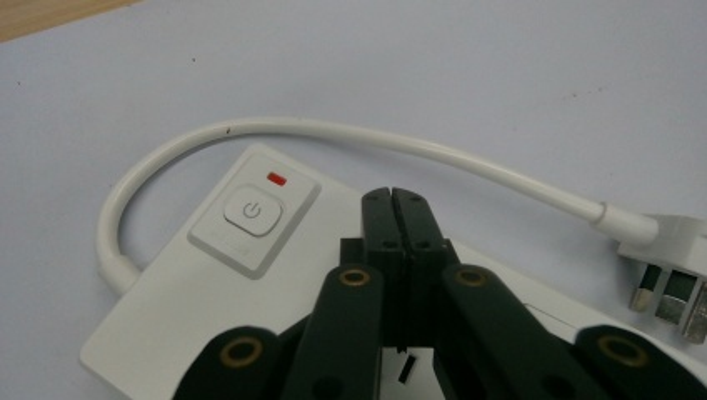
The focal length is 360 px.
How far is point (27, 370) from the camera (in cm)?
12.0
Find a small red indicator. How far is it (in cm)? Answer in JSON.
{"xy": [279, 179], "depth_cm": 12.5}
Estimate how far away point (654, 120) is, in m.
0.172
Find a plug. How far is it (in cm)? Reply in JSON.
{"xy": [674, 254], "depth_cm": 11.2}
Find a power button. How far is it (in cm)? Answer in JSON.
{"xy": [250, 210], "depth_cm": 11.8}
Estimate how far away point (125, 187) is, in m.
0.143
